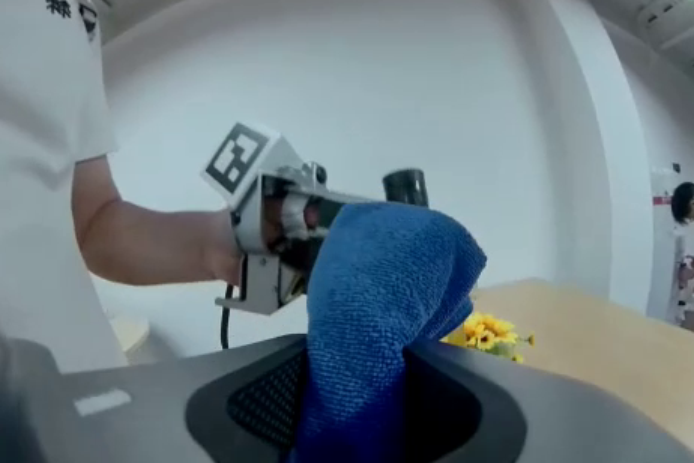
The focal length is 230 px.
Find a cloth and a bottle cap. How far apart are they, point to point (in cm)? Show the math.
Cloth: at (380, 326), depth ≈ 8.3 cm
Bottle cap: at (403, 188), depth ≈ 16.8 cm
Difference across the image ≈ 7.2 cm
Depth difference = 16.8 − 8.3 = 8.5 cm
Distance = √(difference across the image² + depth difference²) = √(7.2² + 8.5²) = 11.1 cm
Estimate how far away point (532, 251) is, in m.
0.976
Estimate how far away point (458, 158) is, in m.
0.953
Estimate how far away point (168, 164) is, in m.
0.920
